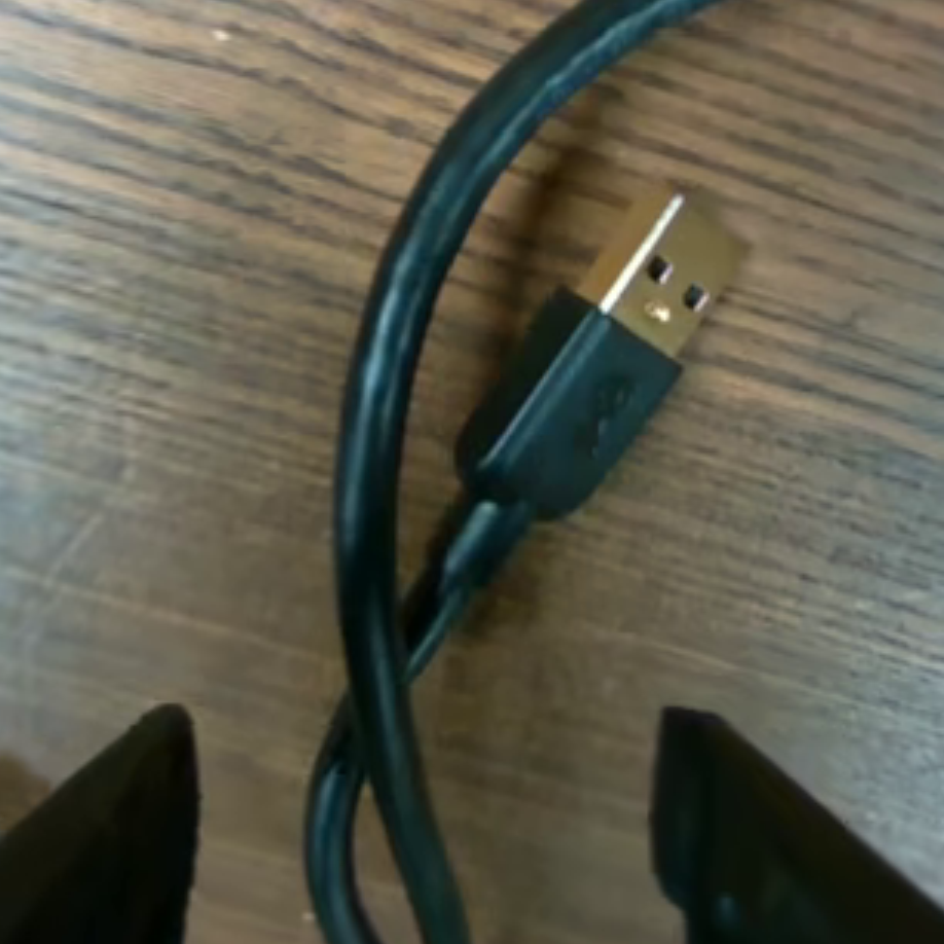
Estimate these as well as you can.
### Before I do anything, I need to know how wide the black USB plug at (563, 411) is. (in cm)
About 1.4 cm, judging by the image.

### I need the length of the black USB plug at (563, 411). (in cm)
3.4 cm or so.

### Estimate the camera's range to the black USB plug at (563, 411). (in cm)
9.4 cm from the camera.

